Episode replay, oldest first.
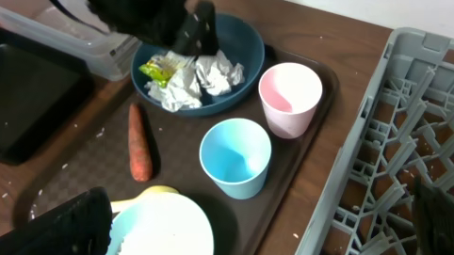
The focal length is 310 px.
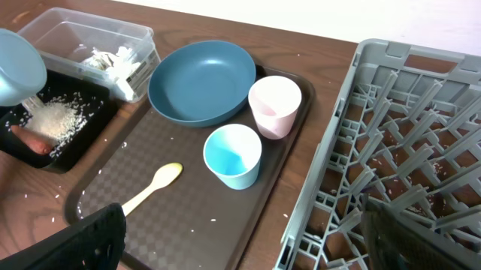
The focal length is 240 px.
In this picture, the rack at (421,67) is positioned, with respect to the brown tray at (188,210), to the right.
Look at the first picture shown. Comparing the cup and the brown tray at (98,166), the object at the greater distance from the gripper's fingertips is the brown tray.
